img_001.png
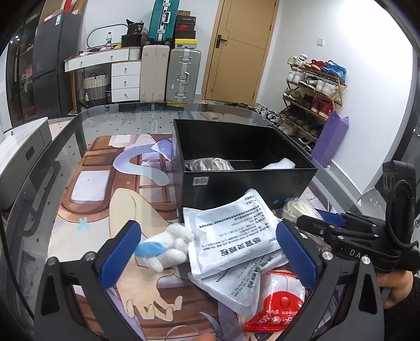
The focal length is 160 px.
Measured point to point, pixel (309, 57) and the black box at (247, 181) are 2182 mm apart.
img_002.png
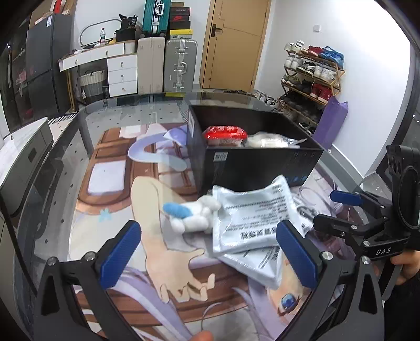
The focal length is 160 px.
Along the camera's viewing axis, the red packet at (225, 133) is 211 mm out.
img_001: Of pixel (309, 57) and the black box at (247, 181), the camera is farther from pixel (309, 57).
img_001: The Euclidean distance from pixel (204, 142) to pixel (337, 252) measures 233 mm.
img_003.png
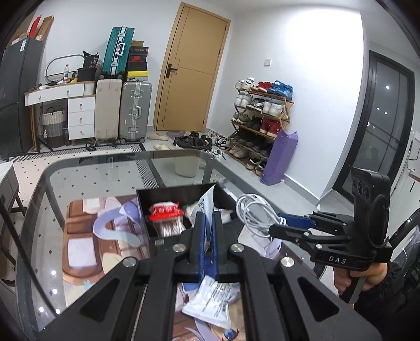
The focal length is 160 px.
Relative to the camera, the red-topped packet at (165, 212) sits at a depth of 271 mm.
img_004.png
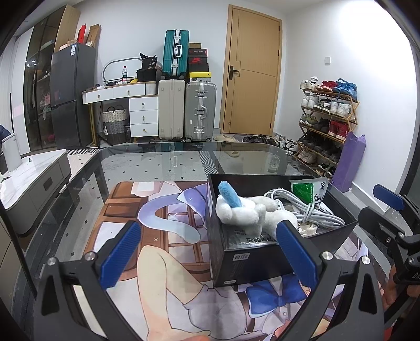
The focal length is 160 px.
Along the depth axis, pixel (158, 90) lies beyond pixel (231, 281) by 1469 mm.
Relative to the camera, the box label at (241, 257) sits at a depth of 115 mm.
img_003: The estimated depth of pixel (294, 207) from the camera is 1291 mm.
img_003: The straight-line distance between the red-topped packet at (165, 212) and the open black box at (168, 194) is 48 mm.
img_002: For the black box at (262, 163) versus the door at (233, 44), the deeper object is the door.
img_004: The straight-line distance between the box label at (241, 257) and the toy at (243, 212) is 37 mm.
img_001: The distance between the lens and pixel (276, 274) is 121 mm.
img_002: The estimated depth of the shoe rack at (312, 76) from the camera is 1092 mm.
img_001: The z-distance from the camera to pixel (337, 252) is 106 mm.
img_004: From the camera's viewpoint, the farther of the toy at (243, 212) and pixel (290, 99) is pixel (290, 99).
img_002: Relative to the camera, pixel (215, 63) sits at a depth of 1973 mm.
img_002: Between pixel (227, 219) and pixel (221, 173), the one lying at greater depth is pixel (221, 173).
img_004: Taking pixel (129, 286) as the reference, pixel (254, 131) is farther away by 2398 mm.
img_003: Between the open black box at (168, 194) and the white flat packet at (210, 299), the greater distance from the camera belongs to the open black box.
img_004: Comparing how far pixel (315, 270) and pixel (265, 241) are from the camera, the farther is pixel (265, 241).
